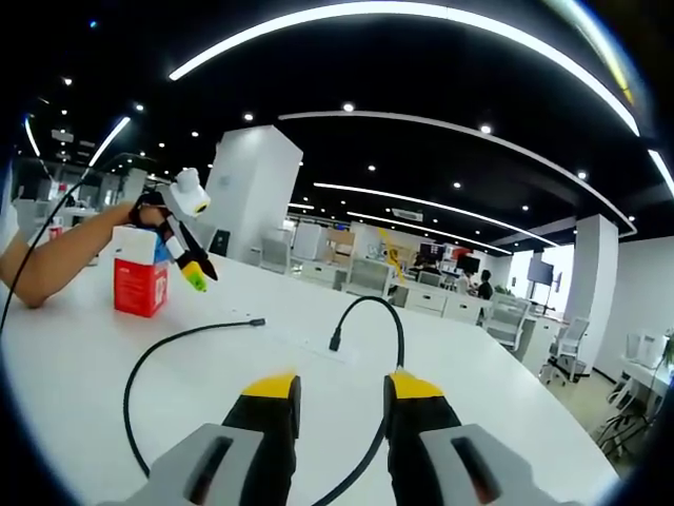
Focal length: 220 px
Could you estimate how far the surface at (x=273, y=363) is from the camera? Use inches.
11 inches.
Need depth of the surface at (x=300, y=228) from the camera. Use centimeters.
237 centimeters.
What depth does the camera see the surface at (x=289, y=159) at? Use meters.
3.28 meters.
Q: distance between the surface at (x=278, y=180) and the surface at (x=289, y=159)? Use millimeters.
441 millimeters.
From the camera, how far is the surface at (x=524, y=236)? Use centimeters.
418 centimeters.
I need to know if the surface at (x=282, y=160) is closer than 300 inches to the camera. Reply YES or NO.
YES.
